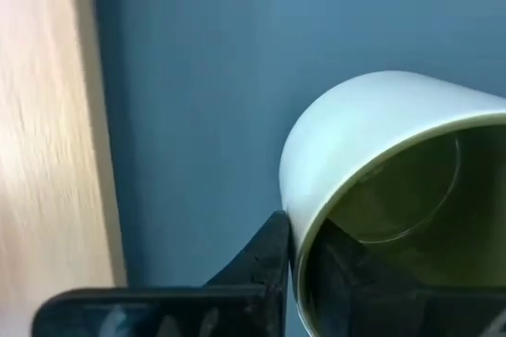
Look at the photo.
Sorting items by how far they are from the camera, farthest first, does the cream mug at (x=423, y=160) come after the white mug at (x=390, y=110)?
no
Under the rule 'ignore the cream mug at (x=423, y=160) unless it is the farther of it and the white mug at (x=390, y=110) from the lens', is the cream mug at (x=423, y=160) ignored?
no
